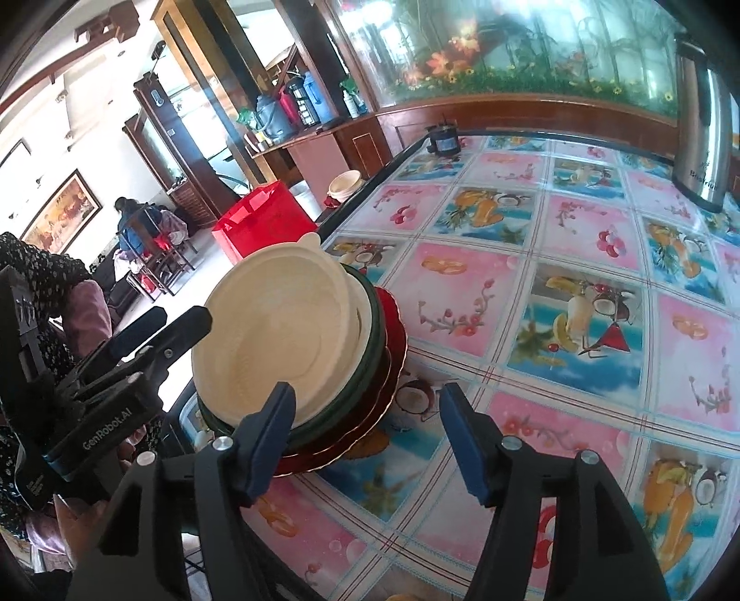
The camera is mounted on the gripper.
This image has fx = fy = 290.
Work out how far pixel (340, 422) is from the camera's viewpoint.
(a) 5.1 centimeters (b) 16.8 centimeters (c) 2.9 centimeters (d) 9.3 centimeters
(b)
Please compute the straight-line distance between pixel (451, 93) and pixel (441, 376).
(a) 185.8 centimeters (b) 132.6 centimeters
(b)
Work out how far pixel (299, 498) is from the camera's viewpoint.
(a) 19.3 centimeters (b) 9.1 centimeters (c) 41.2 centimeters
(a)
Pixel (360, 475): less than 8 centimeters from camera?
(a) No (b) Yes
(a)
